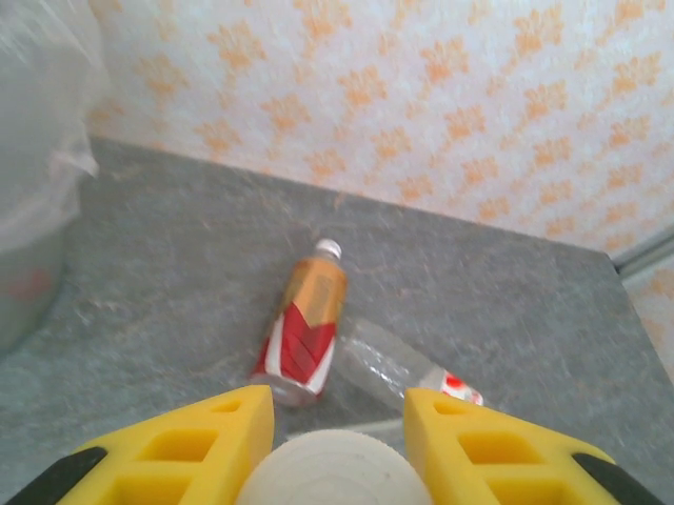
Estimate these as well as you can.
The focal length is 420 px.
Operator: What's the z-distance of pixel (539, 246) from the camera? Answer in a sentence.
Robot: I'd say 0.711 m.
Operator: What's the z-distance of pixel (667, 262) from the camera? Answer in a sentence.
Robot: I'd say 0.736 m.
Operator: What's the z-distance of pixel (607, 160) from the camera? Answer in a sentence.
Robot: I'd say 0.581 m.
